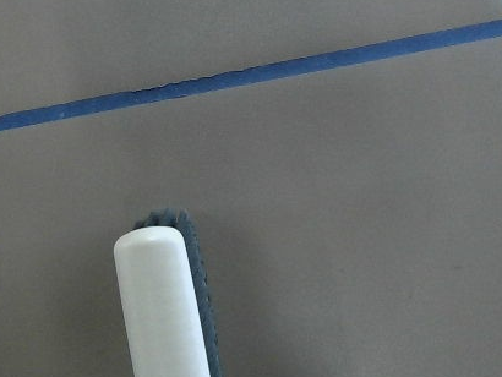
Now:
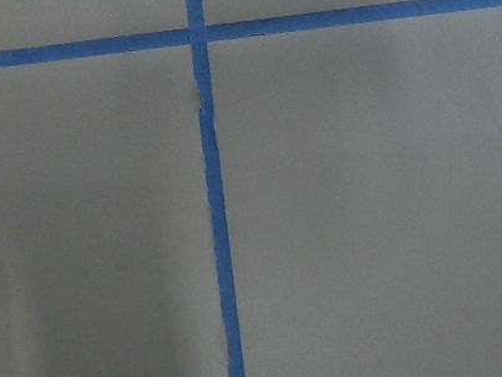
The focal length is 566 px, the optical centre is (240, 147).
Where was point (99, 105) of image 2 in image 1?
[420, 102]
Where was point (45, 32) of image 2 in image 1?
[360, 33]
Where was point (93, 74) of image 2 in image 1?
[412, 71]
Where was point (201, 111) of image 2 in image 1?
out of view
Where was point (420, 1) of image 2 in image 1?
out of view
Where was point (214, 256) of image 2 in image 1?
out of view
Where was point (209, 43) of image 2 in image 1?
out of view
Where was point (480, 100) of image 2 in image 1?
out of view
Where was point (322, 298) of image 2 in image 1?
out of view
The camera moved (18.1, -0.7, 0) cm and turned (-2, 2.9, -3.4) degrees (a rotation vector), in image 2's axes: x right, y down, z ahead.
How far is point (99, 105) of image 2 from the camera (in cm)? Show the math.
Match in image 1: (420, 102)
Lens distortion: small
Without the rotation = (420, 102) rotated by (2, -2.9, 3.4) degrees = (392, 93)
Parallax in x = 392 - 99 = 293 px
Pixels from centre = 392 - 240 = 152 px
Depth = (focal length * move right - pixels from centre * move ahead) / parallax = (566 * 18.1 - 152 * 0) / 293 = (10244.6 - 0) / 293 = 10244.6 / 293 = 35.0 cm
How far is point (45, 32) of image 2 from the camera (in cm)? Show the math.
Match in image 1: (360, 33)
Lens distortion: small
Without the rotation = (360, 33) rotated by (2, -2.9, 3.4) degrees = (338, 20)
Parallax in x = 338 - 45 = 293 px
Pixels from centre = 338 - 240 = 98 px
Depth = (focal length * move right - pixels from centre * move ahead) / parallax = (566 * 18.1 - 98 * 0) / 293 = (10244.6 - 0) / 293 = 10244.6 / 293 = 35.0 cm
